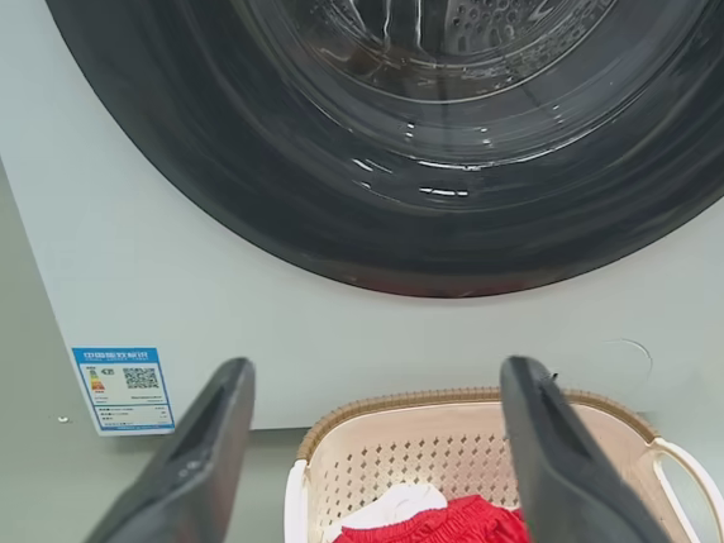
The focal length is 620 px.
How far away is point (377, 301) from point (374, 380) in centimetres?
9.6

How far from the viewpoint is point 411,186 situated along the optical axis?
445mm

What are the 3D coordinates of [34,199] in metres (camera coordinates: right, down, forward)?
(-0.234, -0.051, 0.454)

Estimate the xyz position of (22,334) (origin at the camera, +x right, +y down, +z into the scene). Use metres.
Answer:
(-0.411, 0.077, 0.748)

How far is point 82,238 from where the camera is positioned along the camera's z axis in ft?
1.546

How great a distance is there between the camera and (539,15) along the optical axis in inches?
17.83

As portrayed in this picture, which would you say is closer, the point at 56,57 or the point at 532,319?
the point at 56,57

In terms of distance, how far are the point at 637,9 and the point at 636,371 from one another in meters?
0.331

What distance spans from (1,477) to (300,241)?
0.400 metres

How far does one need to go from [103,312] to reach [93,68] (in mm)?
205

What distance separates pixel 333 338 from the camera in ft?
1.771

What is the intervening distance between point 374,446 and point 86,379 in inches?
10.60

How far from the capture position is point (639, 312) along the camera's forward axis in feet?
1.809

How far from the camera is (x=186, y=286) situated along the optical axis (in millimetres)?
500

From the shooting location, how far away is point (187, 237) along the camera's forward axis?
18.64 inches

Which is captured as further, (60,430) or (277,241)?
(60,430)

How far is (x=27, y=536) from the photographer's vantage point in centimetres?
53.0

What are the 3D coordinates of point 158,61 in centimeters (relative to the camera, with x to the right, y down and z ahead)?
(-11.9, -12.3, 38.5)

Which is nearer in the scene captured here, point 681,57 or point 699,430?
point 681,57

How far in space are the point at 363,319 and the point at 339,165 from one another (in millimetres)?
148

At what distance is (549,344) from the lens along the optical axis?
0.564 meters
